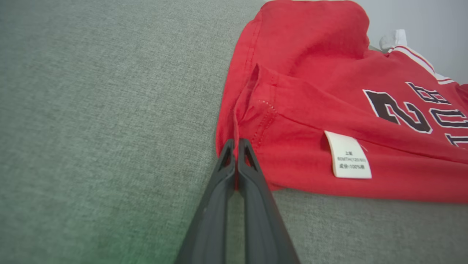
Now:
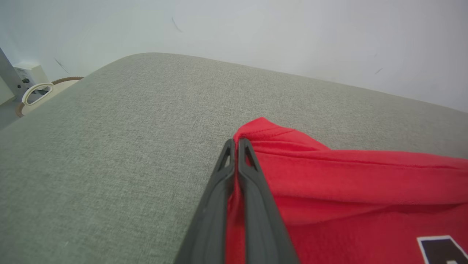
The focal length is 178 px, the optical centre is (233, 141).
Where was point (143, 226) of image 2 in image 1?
[103, 64]
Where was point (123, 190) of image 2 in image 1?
[84, 38]
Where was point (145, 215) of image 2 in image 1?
[106, 57]
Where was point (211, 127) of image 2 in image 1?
[183, 11]
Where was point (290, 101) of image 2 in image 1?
hidden
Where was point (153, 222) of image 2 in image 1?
[114, 63]
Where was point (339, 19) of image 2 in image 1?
out of view
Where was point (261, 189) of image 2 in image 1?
on the gripper
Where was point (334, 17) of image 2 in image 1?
out of view
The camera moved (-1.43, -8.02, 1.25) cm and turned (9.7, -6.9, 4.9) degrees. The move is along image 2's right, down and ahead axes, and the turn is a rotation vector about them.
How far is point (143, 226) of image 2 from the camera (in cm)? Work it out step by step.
Match in image 1: (103, 64)
Lens distortion: small
Corrected for the turn = (103, 64) rotated by (-9.7, 6.9, -4.9) degrees = (135, 111)
Parallax in y = 111 − 226 = -115 px
Pixels from centre = 111 − 141 = -30 px
Depth = (focal length × move down − pixels from centre × move ahead) ÷ parallax = (178 × (-8.02) − (-30) × 1.25) ÷ (-115) = (-1427.56 − (-37.5)) ÷ (-115) = -1390.06 ÷ (-115) = 12.1 cm
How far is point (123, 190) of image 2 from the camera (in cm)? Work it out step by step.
Match in image 1: (84, 38)
Lens distortion: too large to triangulate
Depth by eye ≈ 13.2 cm
